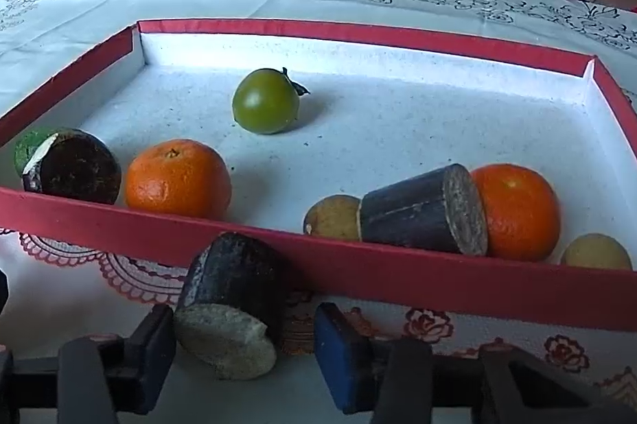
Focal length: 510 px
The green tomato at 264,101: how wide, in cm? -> 3 centimeters
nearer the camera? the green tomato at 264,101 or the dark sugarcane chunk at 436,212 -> the dark sugarcane chunk
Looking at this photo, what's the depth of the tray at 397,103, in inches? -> 11 inches
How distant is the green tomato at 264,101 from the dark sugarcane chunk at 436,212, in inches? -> 5 inches
